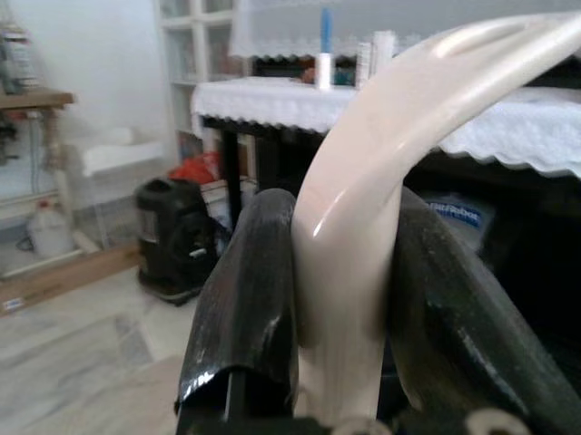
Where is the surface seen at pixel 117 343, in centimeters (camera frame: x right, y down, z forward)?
(-53.5, 40.8, 112.9)

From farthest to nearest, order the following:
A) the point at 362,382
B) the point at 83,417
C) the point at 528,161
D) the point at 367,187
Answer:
1. the point at 83,417
2. the point at 528,161
3. the point at 362,382
4. the point at 367,187

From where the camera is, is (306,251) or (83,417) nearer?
(306,251)

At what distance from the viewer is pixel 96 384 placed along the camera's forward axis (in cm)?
99.2

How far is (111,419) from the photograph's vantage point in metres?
0.90

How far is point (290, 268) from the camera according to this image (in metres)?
0.06

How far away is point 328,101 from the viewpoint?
3.137 ft

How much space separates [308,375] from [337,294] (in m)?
0.03

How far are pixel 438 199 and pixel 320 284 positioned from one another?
0.91 metres

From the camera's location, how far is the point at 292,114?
1.03m

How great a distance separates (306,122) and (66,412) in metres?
0.97

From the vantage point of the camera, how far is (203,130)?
1.32m

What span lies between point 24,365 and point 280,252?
1321mm

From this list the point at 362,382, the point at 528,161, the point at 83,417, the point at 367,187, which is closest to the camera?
the point at 367,187

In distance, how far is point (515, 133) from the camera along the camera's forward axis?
2.358ft

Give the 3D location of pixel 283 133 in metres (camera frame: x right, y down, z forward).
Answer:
(-0.022, -0.229, 1.077)

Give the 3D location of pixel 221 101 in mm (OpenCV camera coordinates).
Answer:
(-232, -367, 1215)

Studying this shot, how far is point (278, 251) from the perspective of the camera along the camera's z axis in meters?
0.06

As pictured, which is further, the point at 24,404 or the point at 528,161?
the point at 24,404

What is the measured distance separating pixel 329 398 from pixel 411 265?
0.141 ft

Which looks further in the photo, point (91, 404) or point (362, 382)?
point (91, 404)

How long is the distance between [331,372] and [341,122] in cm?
5.3

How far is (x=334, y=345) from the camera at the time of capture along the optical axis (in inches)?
2.95
